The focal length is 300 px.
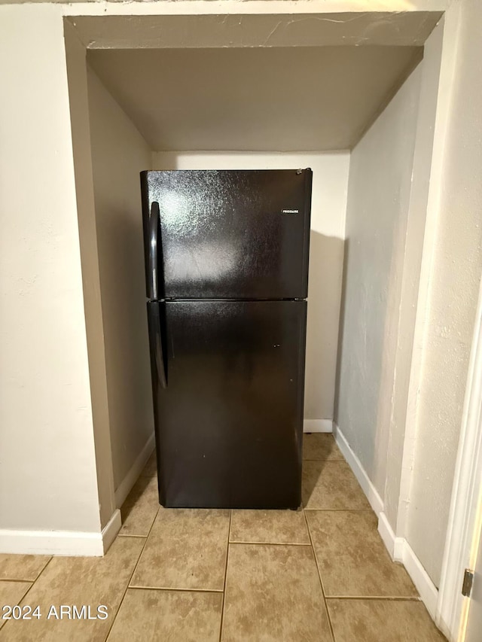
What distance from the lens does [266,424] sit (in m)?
1.41

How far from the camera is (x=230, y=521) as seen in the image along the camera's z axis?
56.4 inches

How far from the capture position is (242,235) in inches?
50.5

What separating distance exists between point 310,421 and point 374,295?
114 cm

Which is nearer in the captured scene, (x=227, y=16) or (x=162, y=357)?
(x=227, y=16)

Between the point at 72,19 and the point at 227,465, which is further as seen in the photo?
the point at 227,465

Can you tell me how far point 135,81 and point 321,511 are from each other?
85.3 inches

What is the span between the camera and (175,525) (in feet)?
4.63

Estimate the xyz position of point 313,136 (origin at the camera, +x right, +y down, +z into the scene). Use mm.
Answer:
(428, -1088, 1783)

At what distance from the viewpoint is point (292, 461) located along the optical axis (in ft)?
4.70

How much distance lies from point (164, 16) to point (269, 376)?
1.35m

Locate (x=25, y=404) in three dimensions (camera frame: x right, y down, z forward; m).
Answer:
(-0.84, 0.32, 1.18)

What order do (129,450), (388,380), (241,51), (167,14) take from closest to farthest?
1. (167,14)
2. (241,51)
3. (388,380)
4. (129,450)

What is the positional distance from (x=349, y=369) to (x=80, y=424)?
150 cm

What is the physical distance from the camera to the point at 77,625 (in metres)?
1.00

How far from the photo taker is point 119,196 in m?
1.53

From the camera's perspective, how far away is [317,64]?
3.95ft

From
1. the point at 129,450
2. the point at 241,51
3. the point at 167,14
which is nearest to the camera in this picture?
the point at 167,14

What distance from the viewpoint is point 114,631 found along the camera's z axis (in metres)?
0.98

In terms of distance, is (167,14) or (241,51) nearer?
(167,14)

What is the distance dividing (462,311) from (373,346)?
66cm

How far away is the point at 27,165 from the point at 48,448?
1057 mm

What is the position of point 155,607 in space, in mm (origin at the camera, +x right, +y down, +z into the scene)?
(-299, 1002, 1057)
